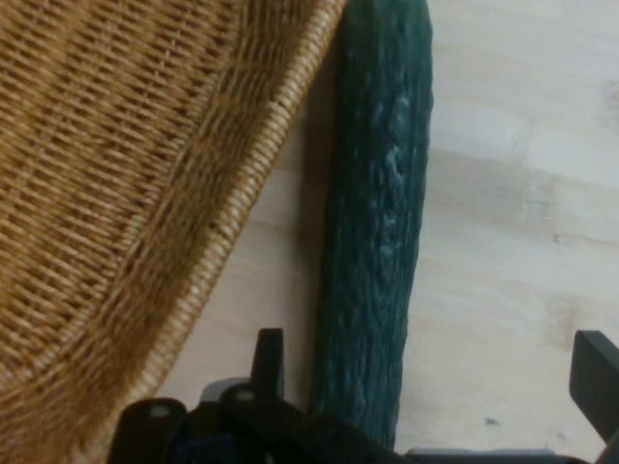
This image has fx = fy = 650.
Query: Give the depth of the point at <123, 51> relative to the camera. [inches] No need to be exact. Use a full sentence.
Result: The point at <123, 51> sits 11in from the camera.
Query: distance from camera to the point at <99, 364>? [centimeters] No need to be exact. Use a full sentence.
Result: Looking through the camera, the point at <99, 364> is about 25cm away.
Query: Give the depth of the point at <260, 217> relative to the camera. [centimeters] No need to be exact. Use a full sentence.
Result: The point at <260, 217> lies at roughly 27cm from the camera.
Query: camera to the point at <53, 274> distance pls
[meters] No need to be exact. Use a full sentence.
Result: From the lens, the point at <53, 274> is about 0.26m away.
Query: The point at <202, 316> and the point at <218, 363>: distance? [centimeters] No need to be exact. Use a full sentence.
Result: The estimated distance from the point at <218, 363> to the point at <202, 316> is 2cm.
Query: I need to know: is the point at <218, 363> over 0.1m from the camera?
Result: yes
